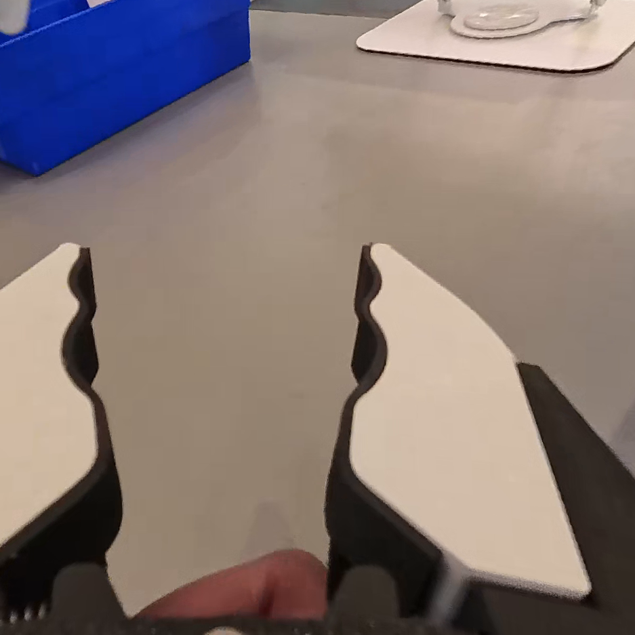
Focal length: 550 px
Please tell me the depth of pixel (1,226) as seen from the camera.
about 356 mm

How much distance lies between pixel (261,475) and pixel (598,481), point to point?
about 148 mm

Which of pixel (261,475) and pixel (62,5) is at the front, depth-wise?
pixel (261,475)

